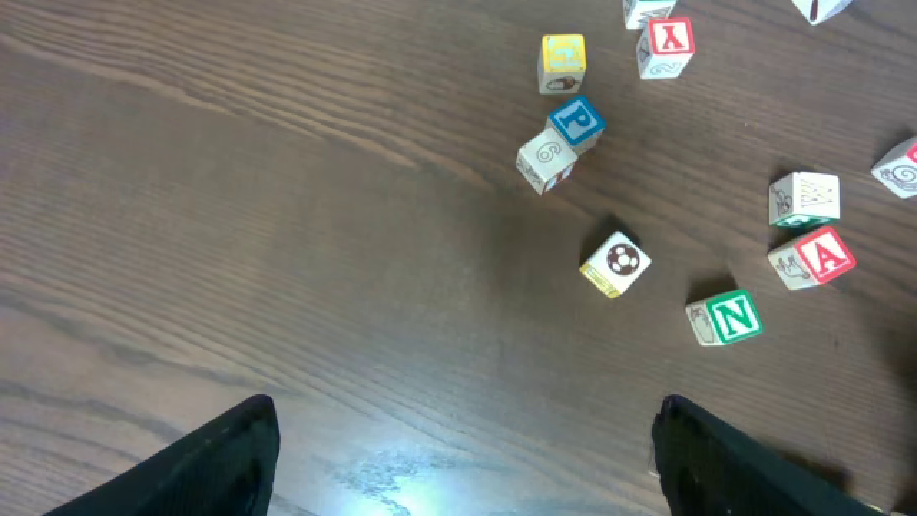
To bring the fingertips to the shell-sided cube seen at (562, 56), the gripper must move 0.072 metres to the right, 0.056 metres up and 0.291 metres forward.
In the gripper's forward direction, the gap from the tips to the green-lettered cube seen at (724, 317) measures 0.175 metres.
The lateral move that lines the hand up with the green-lettered cube seen at (724, 317) is 0.166 metres to the right.
